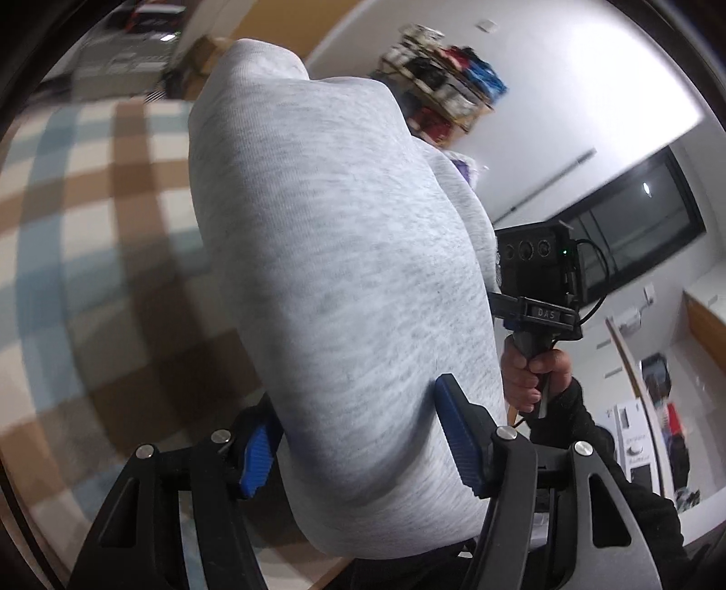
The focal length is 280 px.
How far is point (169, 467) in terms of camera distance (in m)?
0.06

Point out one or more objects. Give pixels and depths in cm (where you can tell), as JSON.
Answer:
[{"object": "folded light grey sweatshirt", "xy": [344, 253], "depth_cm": 10.3}, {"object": "shoe rack", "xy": [445, 91], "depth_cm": 99.0}, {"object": "plaid bed cover", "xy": [68, 226]}, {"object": "dark window", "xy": [635, 236]}]

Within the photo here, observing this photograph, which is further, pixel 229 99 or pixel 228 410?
pixel 228 410

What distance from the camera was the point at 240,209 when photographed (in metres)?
0.09

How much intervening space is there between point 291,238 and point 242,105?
0.213 feet

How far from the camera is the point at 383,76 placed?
114.1cm

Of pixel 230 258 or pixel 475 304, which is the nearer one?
pixel 230 258

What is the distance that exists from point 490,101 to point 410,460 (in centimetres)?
146.1

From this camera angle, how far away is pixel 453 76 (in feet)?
3.09

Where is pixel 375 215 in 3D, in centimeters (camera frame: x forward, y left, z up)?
(11.5, -0.4, 4.1)

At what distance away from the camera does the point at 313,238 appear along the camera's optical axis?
9.7 centimetres

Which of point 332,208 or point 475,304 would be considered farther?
point 475,304

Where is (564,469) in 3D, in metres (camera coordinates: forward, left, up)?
(0.064, -0.063, -0.050)

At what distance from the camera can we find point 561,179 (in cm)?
103.9

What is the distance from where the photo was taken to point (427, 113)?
1093mm

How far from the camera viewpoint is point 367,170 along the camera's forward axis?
0.12 m

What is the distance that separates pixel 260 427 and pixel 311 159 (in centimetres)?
10.2

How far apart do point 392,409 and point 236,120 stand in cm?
13.4
